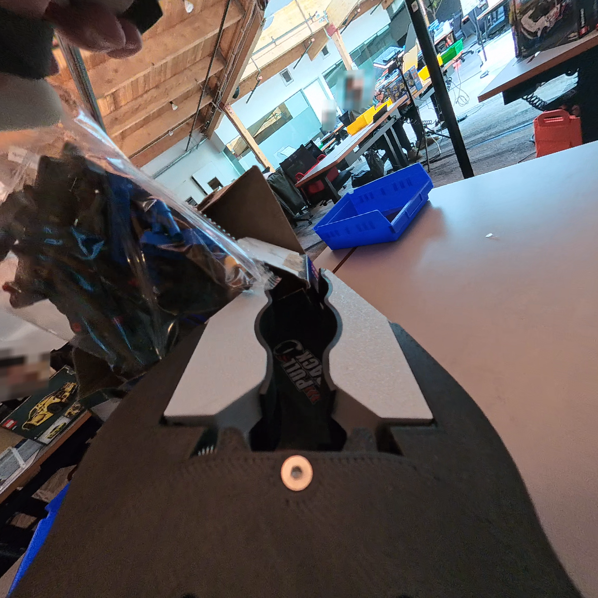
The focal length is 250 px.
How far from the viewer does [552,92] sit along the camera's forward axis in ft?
6.20

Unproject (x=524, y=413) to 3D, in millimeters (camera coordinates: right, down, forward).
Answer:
(224, 114, 250)

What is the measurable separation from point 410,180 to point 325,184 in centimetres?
208.1

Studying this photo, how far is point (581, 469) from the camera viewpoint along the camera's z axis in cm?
20.4

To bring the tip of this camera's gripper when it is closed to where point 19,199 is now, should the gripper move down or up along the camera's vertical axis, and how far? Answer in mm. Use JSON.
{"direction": "up", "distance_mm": 35}

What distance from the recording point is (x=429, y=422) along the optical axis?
6.2 centimetres

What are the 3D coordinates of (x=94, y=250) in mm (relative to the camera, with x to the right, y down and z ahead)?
(-108, -26, 132)

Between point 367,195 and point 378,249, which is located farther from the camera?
point 367,195

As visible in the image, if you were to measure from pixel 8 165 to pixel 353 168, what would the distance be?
4730mm

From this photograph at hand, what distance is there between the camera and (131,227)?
12.7 centimetres

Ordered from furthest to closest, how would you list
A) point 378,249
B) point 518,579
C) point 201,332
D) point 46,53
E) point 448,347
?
point 378,249, point 448,347, point 46,53, point 201,332, point 518,579

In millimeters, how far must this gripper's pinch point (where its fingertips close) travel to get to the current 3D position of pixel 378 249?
573

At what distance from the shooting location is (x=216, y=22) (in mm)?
4144

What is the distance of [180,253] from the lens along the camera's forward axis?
0.12m

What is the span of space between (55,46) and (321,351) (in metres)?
4.80

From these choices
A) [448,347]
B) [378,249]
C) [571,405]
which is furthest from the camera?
[378,249]

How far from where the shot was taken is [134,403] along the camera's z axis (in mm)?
66

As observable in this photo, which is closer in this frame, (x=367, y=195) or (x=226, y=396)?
(x=226, y=396)

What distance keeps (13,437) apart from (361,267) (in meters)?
2.18

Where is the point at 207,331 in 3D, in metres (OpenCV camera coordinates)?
(-0.033, 0.012, 0.090)

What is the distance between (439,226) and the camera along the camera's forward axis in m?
0.58

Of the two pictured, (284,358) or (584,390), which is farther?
(584,390)

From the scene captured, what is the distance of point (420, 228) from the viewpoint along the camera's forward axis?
625mm

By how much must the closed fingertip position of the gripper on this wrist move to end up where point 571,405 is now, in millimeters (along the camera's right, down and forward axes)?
(255, 115, 83)

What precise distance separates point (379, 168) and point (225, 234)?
363.0 centimetres

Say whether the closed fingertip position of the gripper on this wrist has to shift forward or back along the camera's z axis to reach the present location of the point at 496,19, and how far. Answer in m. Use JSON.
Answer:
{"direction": "forward", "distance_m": 4.144}

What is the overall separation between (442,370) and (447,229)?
1.902 ft
